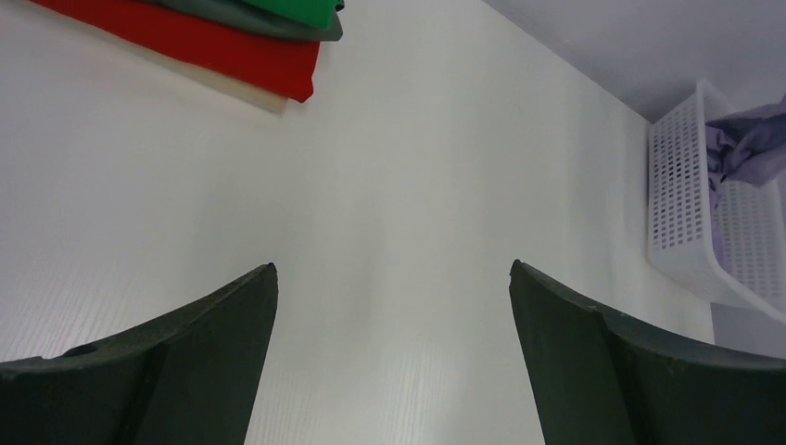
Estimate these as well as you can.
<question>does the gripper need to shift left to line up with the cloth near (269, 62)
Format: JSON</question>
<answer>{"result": true}</answer>
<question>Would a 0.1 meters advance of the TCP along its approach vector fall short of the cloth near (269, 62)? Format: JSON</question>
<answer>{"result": true}</answer>
